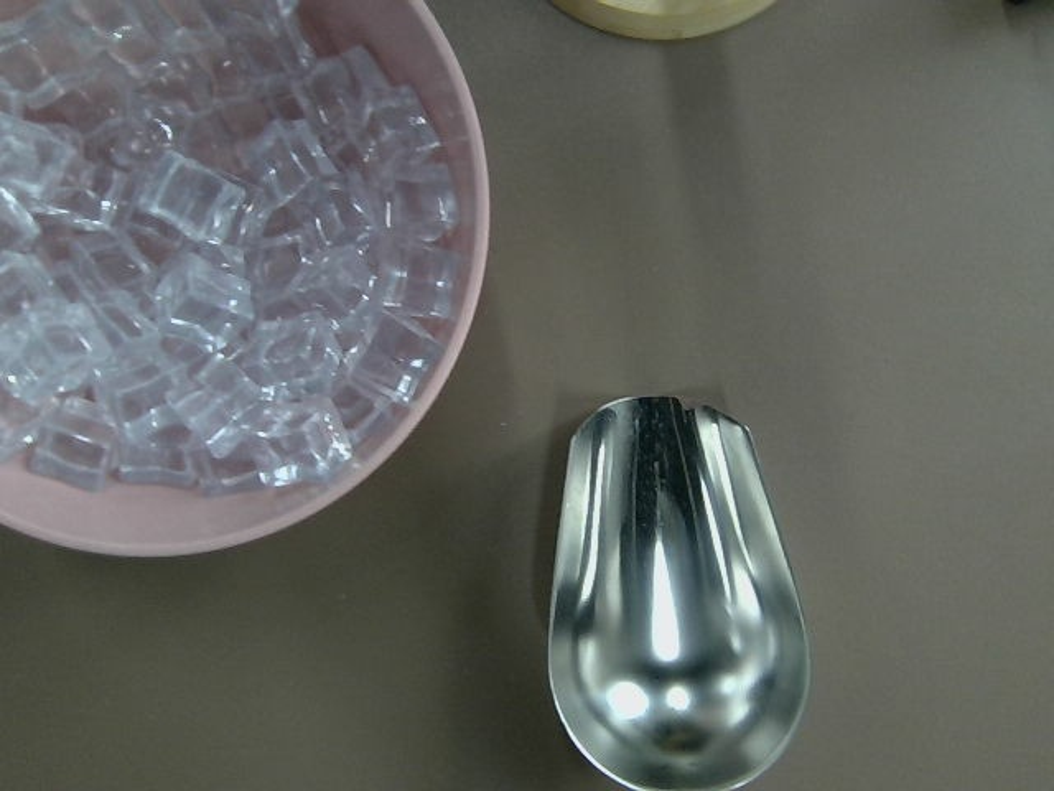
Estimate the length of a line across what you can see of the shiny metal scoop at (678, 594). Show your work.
Real span ≈ 9.7 cm
Opposite edges: (554, 594), (796, 594)
Apparent span = 796 − 554 = 242 px
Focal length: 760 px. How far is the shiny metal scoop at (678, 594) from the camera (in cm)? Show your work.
Depth = focal length × real span ÷ apparent span = 760 × 9.7 ÷ 242 = 30.5 cm
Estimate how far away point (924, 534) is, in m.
0.329
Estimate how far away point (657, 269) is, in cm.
32.3
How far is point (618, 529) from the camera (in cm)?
30.7
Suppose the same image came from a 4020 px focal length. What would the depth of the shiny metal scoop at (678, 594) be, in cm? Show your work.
Depth = focal length × real span ÷ apparent span = 4020 × 9.7 ÷ 242 = 161.1 cm
